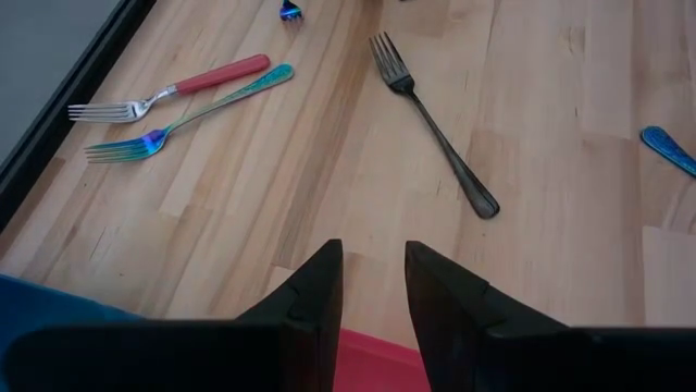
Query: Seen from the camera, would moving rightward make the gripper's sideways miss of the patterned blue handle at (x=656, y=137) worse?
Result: No.
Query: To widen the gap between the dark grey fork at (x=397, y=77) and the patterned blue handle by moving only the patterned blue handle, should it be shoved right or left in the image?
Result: Right.
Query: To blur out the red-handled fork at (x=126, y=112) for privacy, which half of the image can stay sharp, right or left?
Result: Right.
